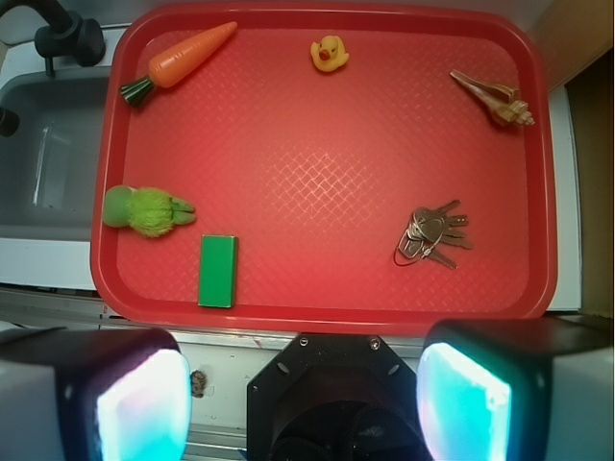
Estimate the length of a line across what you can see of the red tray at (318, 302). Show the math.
Actual size ~ 42.2 cm
Opposite edges: (100, 160), (553, 175)
Size in pixels = sqrt((553 - 100)**2 + (175 - 160)**2) = 453 px
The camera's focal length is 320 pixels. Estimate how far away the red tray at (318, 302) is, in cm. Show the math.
Depth = focal length * actual size / size in pixels = 320 * 42.2 / 453 = 29.8 cm
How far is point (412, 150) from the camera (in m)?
0.298
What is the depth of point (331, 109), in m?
0.302
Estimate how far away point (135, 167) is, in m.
0.301
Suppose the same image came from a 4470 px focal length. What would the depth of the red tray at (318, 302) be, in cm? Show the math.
Depth = focal length * actual size / size in pixels = 4470 * 42.2 / 453 = 416.4 cm
